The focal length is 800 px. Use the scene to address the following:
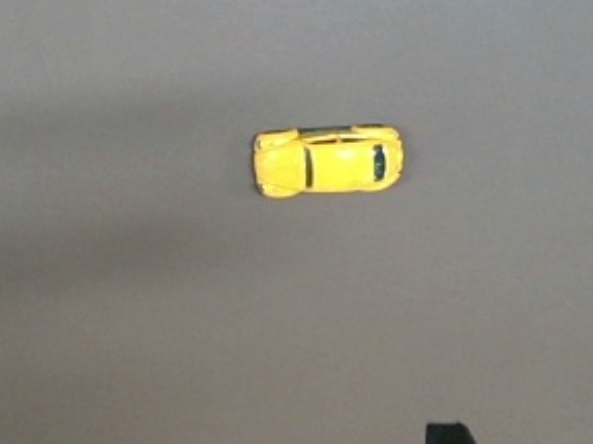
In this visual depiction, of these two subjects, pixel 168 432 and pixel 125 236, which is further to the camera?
pixel 168 432

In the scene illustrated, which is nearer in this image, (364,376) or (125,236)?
(125,236)

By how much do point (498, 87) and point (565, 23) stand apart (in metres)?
0.06

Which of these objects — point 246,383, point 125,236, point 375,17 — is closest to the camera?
point 375,17

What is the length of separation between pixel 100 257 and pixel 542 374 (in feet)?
1.16

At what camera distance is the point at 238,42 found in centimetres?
56.3

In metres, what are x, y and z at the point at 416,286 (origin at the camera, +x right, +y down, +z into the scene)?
(0.090, 0.048, 0.624)

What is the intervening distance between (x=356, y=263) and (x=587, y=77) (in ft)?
0.71

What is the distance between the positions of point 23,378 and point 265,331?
0.641 ft

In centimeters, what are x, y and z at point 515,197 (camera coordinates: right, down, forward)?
(16.2, -1.9, 60.6)

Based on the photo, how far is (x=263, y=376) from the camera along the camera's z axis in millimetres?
641

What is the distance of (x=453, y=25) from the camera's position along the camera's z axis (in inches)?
22.32

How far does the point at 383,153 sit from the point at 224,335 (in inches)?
7.47

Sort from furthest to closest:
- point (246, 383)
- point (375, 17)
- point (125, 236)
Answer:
point (246, 383), point (125, 236), point (375, 17)

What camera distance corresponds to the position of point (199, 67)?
1.862ft

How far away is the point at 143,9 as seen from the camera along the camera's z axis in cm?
55.3

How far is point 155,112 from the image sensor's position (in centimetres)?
57.6

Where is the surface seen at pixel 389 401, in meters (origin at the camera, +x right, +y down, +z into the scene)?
(0.072, 0.140, 0.651)

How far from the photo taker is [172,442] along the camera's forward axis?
654mm

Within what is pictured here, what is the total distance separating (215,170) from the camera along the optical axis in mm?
591

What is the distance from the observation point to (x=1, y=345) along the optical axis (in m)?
0.62

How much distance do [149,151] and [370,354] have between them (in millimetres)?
232
